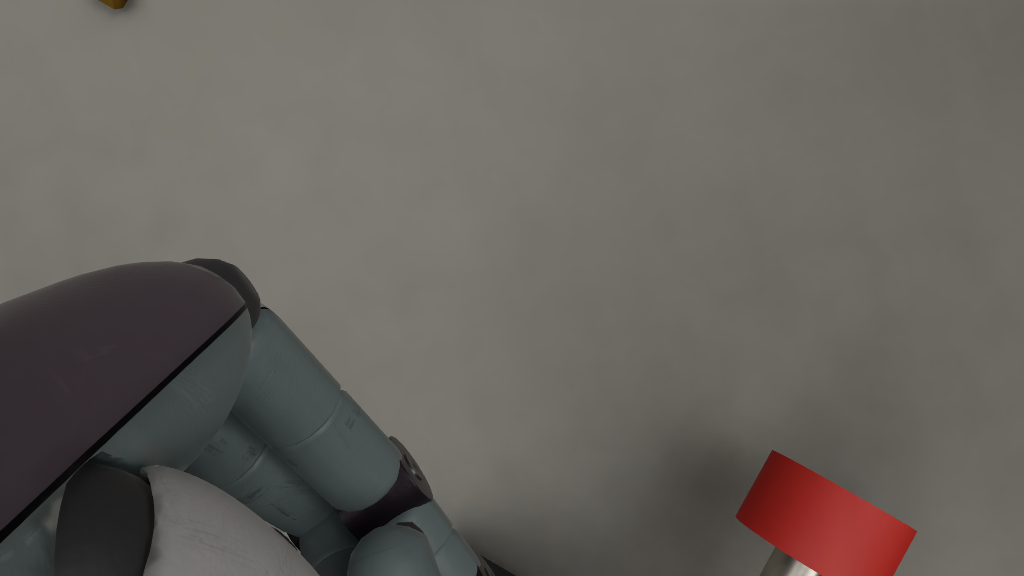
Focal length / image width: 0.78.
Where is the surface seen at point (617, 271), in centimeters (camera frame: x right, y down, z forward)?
(4.1, -0.6, 31.4)

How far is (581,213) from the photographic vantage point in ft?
1.032

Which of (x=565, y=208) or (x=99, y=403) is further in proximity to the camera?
(x=565, y=208)

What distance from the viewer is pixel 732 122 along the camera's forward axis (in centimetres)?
31.6

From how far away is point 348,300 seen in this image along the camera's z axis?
31.3cm

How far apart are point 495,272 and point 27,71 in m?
0.200

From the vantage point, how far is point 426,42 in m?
0.317

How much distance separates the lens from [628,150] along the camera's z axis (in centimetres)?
31.5

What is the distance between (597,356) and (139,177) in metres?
0.192

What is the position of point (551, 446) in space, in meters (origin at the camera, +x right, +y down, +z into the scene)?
(0.015, 0.061, 0.311)

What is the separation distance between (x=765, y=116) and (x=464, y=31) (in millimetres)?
123

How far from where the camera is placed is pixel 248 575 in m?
0.080

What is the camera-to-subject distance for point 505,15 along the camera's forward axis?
1.041 feet

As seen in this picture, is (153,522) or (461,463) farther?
(461,463)

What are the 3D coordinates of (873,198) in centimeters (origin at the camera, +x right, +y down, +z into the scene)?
(14.2, -3.5, 31.5)

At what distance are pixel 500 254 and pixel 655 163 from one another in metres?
0.071

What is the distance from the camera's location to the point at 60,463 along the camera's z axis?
74 mm

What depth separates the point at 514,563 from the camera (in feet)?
1.015

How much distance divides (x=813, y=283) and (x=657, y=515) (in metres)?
0.109

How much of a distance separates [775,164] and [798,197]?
0.016 m
